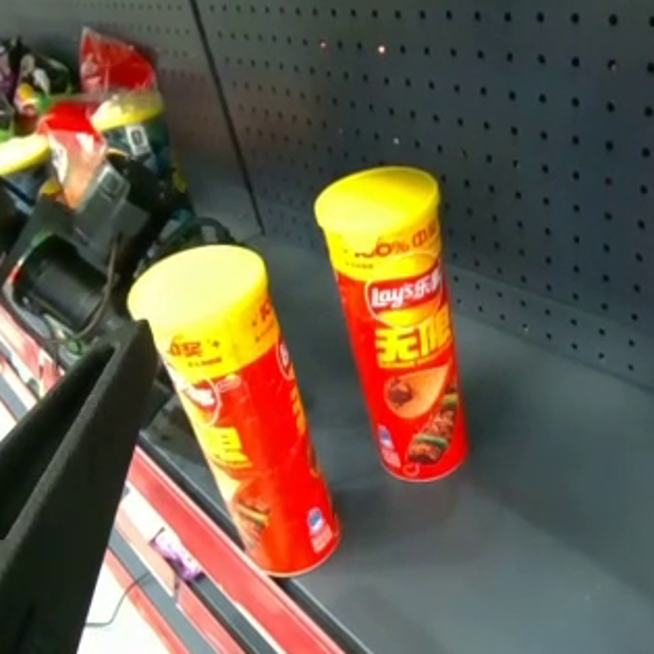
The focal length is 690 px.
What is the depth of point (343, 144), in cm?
64.8
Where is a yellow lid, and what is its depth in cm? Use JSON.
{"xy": [378, 200], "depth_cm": 36.1}
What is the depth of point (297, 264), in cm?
75.8
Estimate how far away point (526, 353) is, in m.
0.564
